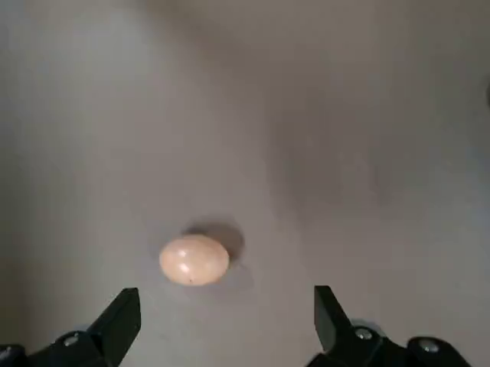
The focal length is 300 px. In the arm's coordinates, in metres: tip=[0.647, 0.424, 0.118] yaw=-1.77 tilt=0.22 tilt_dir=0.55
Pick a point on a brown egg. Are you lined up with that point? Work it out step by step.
Brown egg: pixel (194, 259)
Spot straight below the gripper: (255, 252)
Gap right in the image: about -0.046 m
Gap up in the image: about -0.001 m
Image right, in the arm's axes = (cos(yaw), sin(yaw)) = (cos(-1.77), sin(-1.77)) = (-0.198, -0.980)
Image up, in the arm's axes = (-sin(yaw), cos(yaw)) = (0.980, -0.198)
Move = gap right * image right + gap up * image up = -0.046 * (-0.198, -0.980) + (-0.001) * (0.980, -0.198) = (0.008, 0.045) m
Target = tip + move = (0.647, 0.424) + (0.008, 0.045) = (0.655, 0.469) m
Length of the move = sqrt(0.008^2 + 0.045^2) = 0.046 m
Lined up (within 0.02 m)? 0.046 >= 0.02, so no
